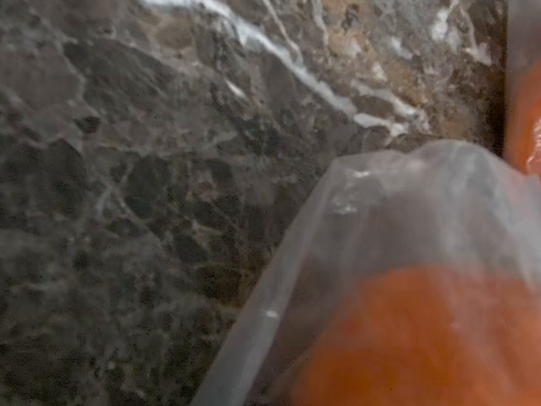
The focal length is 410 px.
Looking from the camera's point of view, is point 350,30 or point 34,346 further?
point 350,30

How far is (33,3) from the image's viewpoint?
7.8 centimetres

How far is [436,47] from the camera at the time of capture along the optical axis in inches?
6.40

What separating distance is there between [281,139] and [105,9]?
0.175 ft

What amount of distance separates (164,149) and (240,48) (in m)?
0.034

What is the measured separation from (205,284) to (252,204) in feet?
0.076

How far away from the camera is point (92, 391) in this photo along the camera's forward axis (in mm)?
82

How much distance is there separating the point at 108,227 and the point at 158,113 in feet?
0.089

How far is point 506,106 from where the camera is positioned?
0.192 meters

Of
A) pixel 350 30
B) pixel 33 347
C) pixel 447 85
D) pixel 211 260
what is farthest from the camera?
pixel 447 85

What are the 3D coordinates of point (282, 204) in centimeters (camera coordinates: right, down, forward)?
(0.3, 0.0, 11.3)

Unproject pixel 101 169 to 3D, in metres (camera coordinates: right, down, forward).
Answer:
(-0.037, -0.007, 0.085)

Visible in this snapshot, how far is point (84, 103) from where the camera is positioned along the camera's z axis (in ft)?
0.273

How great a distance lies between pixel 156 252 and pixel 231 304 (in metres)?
0.023

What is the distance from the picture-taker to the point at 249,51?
11.0cm

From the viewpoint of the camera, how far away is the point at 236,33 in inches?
4.22

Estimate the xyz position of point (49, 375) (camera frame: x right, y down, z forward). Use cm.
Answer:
(-4.3, 3.1, 7.7)

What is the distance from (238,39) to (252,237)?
0.162ft

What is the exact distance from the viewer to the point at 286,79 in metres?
0.117

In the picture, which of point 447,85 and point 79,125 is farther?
point 447,85

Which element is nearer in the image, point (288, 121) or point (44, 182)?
point (44, 182)

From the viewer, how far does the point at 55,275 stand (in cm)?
7.9

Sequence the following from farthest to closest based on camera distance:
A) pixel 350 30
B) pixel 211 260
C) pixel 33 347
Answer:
pixel 350 30
pixel 211 260
pixel 33 347
